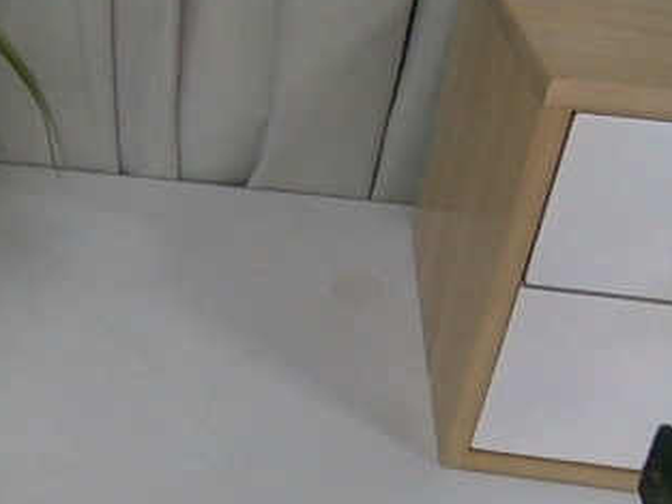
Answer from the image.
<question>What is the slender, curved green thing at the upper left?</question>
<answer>A plant leaf</answer>
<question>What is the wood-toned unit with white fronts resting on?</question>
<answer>It is resting on a plain white surface.</answer>
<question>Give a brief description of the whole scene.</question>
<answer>A pale, mostly empty surface has a light wood unit with white drawer fronts at its right side. Light-coloured curtains hang in folds behind it. A thin green leaf tip shows at the upper left, and part of a dark object is visible at the lower right edge.</answer>
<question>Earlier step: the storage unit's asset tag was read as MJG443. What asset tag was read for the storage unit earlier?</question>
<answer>MJG443</answer>
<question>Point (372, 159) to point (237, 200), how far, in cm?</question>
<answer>11.4 centimetres</answer>
